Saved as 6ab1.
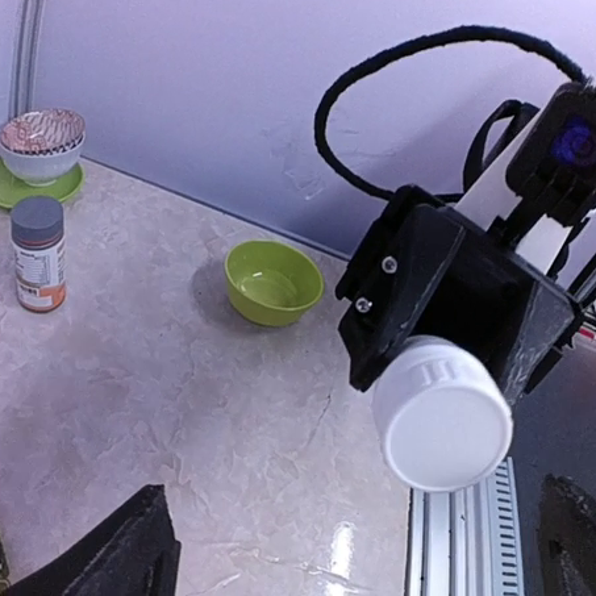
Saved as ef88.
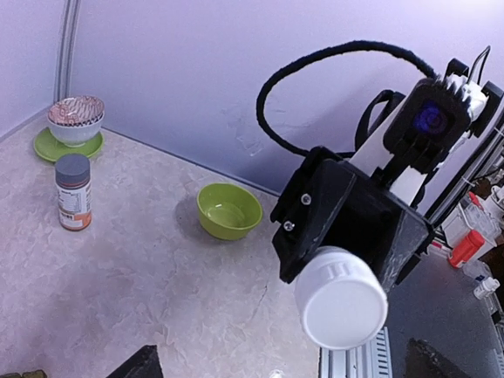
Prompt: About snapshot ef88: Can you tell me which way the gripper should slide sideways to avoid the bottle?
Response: right

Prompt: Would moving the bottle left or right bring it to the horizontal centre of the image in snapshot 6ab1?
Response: right

